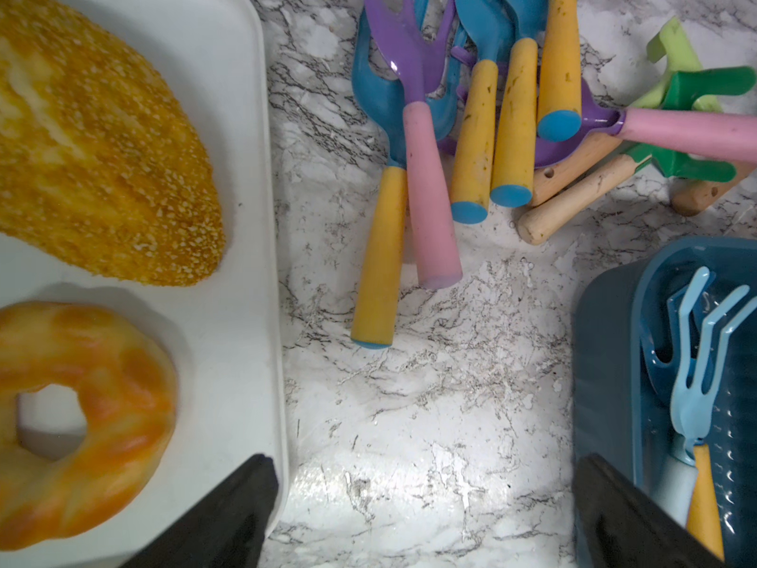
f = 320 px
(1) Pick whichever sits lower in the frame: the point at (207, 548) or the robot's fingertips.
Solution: the point at (207, 548)
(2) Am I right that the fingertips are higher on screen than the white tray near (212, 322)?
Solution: no
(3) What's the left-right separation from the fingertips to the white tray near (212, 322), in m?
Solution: left: 0.117 m
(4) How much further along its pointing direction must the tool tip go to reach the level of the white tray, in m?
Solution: about 0.091 m
